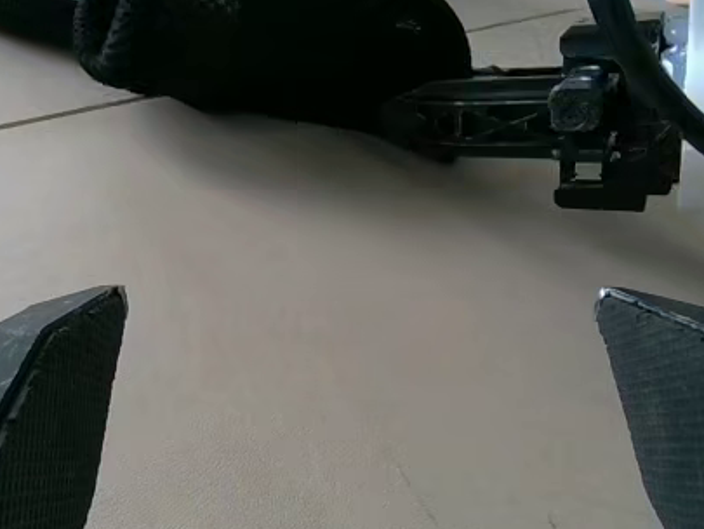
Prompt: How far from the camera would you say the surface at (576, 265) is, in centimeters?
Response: Close to 21.9 centimeters.

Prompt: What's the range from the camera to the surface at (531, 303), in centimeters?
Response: It's 20.0 centimeters away.

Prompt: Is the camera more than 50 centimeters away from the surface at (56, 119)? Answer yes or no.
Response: no

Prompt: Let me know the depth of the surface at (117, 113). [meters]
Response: Approximately 0.222 meters.

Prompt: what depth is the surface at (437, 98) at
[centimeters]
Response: It's 23.8 centimeters away.

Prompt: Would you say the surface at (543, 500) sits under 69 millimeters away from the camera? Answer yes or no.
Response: no

